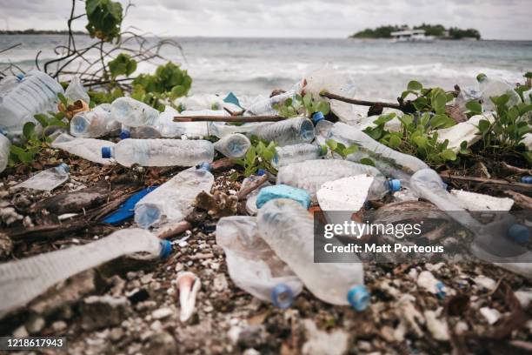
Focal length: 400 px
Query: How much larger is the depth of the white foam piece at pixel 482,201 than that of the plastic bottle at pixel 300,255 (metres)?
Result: 0.138
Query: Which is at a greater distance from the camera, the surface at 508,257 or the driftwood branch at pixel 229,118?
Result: driftwood branch at pixel 229,118
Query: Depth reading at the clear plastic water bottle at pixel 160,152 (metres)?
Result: 1.101
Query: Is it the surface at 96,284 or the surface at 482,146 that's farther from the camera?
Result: surface at 482,146
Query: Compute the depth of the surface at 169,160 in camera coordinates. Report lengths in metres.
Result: 1.093
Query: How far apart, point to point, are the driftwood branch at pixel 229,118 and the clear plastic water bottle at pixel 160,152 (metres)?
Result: 0.211
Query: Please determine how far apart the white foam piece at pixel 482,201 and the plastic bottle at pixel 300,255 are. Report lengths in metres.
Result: 0.424
